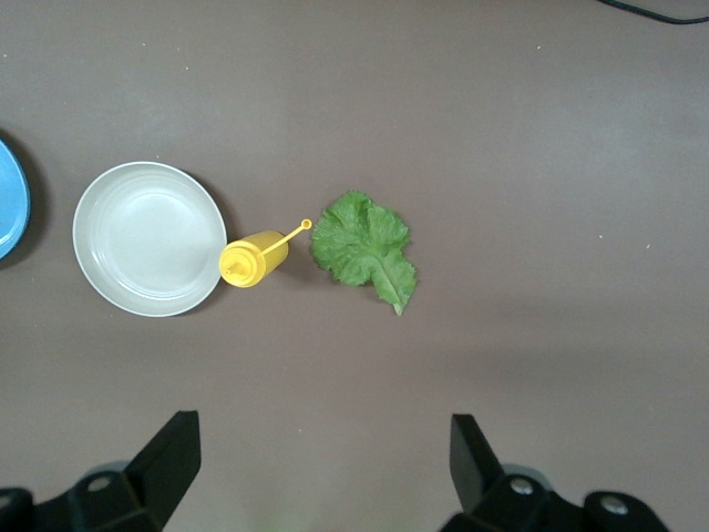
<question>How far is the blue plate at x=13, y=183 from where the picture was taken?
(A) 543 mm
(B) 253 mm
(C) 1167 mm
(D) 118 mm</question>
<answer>A</answer>
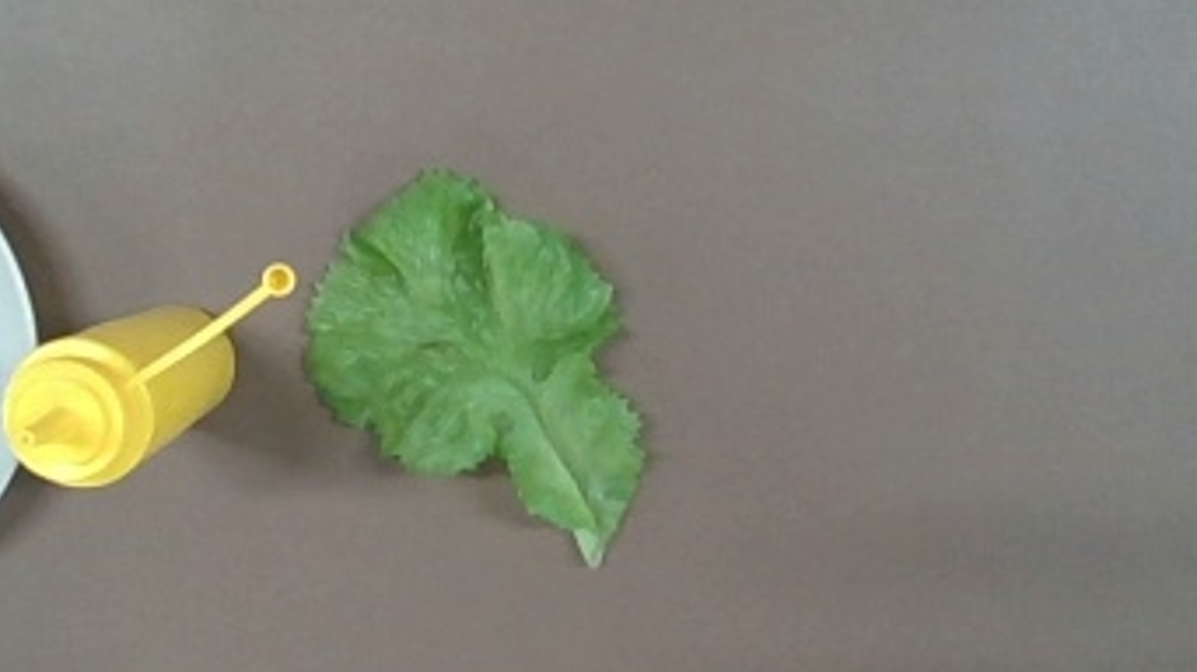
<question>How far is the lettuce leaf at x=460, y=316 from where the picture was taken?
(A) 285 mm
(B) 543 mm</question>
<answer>B</answer>
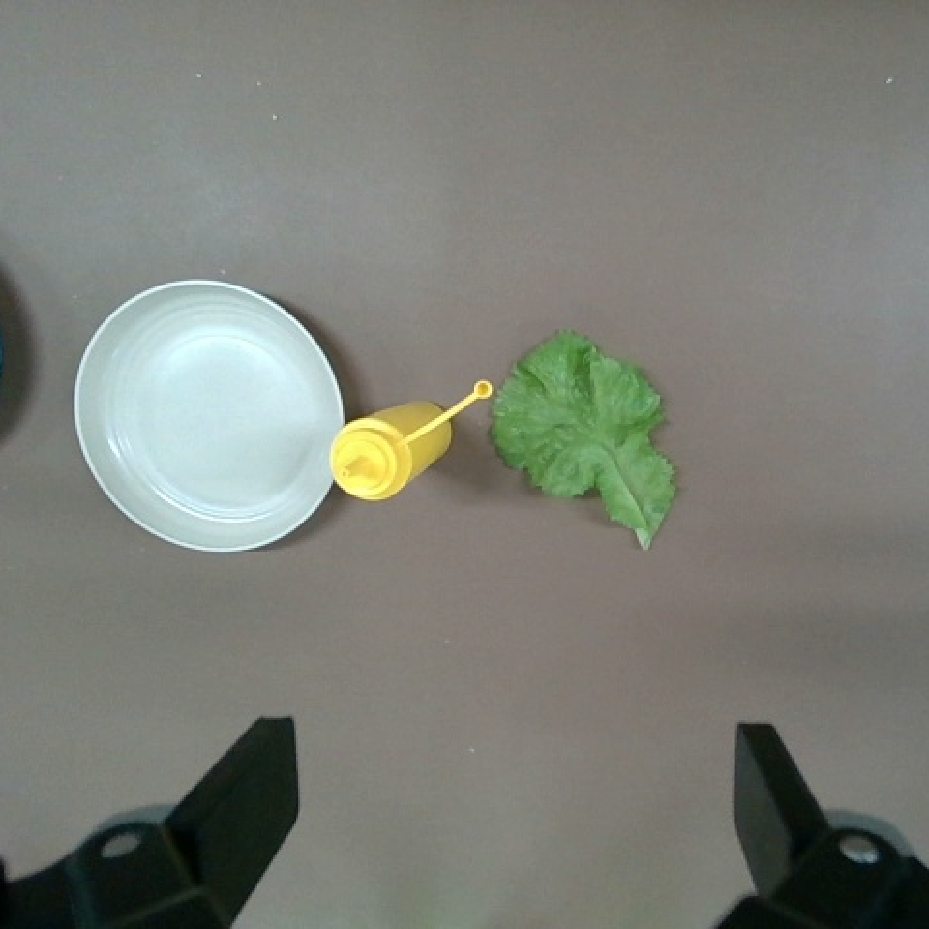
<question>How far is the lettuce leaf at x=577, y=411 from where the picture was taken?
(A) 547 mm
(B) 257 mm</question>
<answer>A</answer>
